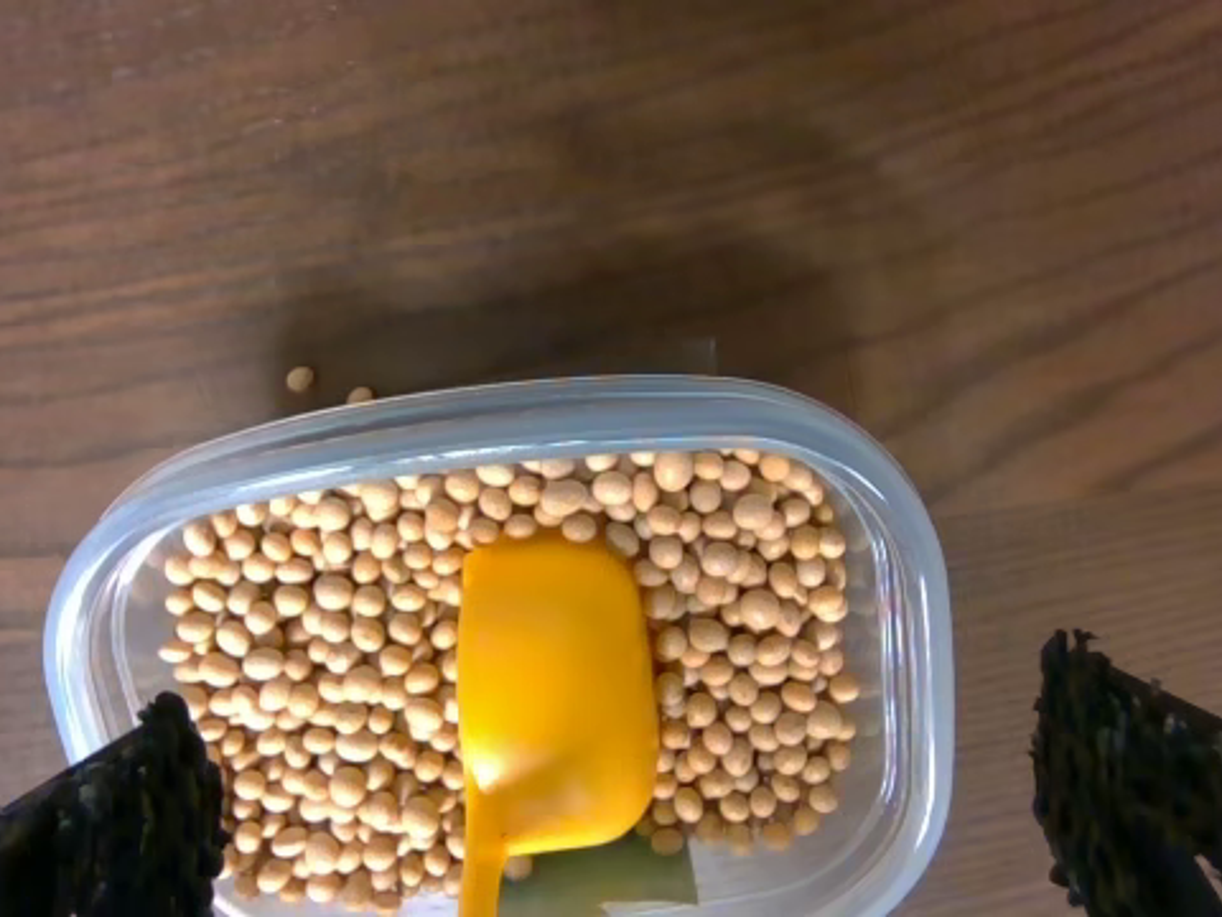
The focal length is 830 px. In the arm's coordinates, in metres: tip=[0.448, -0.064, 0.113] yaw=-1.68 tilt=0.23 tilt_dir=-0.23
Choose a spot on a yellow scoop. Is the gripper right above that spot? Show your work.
Yellow scoop: at (558, 704)
Going straight down, the gripper lands at: (584, 573)
Error right in the image ≈ -0.006 m
Error up in the image ≈ -0.023 m
Image right, in the arm's axes = (cos(yaw), sin(yaw)) = (cos(-1.68), sin(-1.68)) = (-0.109, -0.994)
Image up, in the arm's axes = (-sin(yaw), cos(yaw)) = (0.994, -0.109)
Move = error right × image right + error up × image up = -0.006 × (-0.109, -0.994) + (-0.023) × (0.994, -0.109) = (-0.022, 0.008) m
Target = tip + move = (0.448, -0.064) + (-0.022, 0.008) = (0.426, -0.056) m
Length of the move = √((-0.022)² + 0.008²) = 0.023 m
Lined up (within 0.02 m)? 0.023 ≥ 0.02, so no
